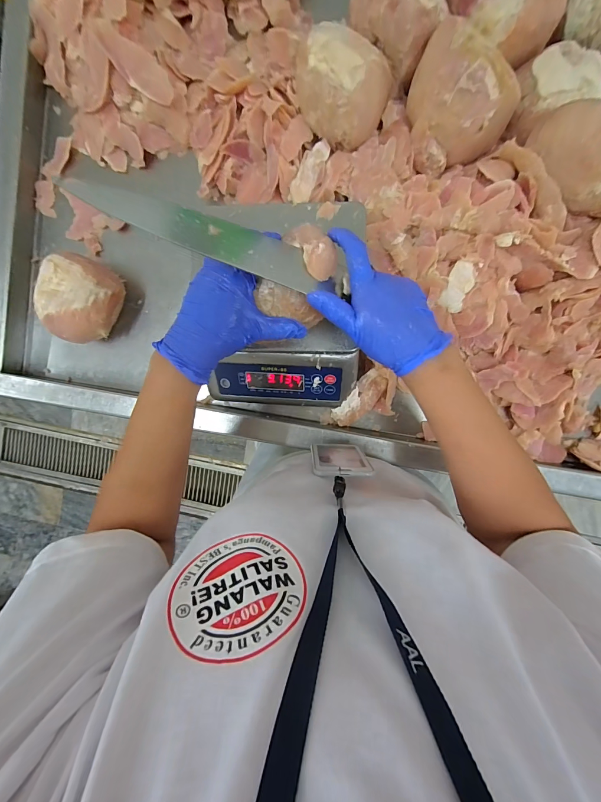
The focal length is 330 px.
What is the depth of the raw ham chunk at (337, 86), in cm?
42.1
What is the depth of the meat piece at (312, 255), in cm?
31.9
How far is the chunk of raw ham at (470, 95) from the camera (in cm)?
40.9
